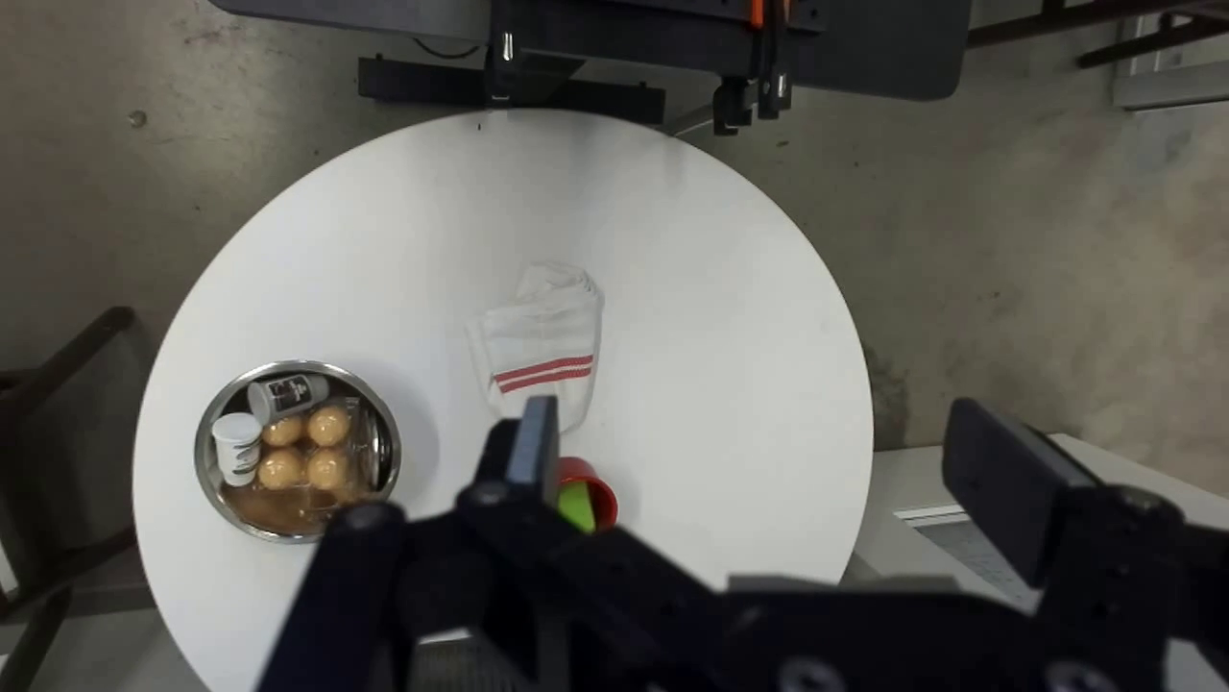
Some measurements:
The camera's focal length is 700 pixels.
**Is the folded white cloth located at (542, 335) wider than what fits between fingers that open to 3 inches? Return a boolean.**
true

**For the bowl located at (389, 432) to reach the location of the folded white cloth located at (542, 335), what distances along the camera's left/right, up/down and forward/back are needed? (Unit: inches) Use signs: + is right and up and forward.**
[6.2, 4.2, 3.4]

